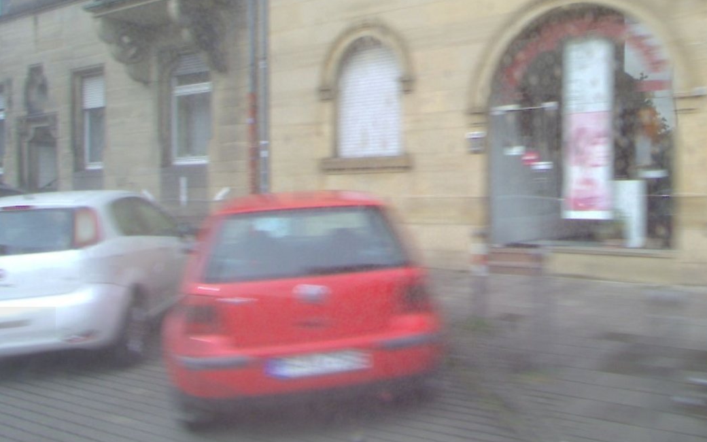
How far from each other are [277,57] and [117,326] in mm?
7087

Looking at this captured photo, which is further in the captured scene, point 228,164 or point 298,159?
point 228,164

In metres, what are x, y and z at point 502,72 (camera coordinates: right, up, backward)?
(2.23, 2.15, -9.78)

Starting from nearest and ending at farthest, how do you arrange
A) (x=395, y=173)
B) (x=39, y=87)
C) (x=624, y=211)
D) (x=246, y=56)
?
(x=624, y=211) < (x=395, y=173) < (x=246, y=56) < (x=39, y=87)

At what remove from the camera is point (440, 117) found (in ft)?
32.2

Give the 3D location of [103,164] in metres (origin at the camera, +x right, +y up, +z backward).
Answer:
(-5.45, 1.21, -15.84)

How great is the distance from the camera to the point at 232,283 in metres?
3.94

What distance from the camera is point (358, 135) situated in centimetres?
1107

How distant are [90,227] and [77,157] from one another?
10849 millimetres

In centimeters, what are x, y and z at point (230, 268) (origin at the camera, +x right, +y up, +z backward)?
(-73, -28, -426)

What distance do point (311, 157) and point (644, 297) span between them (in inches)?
241

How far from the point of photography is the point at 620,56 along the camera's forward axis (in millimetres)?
10232

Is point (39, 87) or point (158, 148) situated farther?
point (39, 87)

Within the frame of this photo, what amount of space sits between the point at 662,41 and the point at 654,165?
1.52 meters

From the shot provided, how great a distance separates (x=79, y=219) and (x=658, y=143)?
663 centimetres

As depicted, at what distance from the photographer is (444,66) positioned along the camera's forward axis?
9.74 m

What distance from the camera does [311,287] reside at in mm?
3928

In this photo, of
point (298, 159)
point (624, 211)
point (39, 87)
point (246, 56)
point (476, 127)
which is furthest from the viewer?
point (39, 87)

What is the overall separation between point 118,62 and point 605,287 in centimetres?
1139

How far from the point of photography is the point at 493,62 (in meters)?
9.21

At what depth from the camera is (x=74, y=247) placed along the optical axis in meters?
5.75

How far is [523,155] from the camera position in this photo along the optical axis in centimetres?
1064
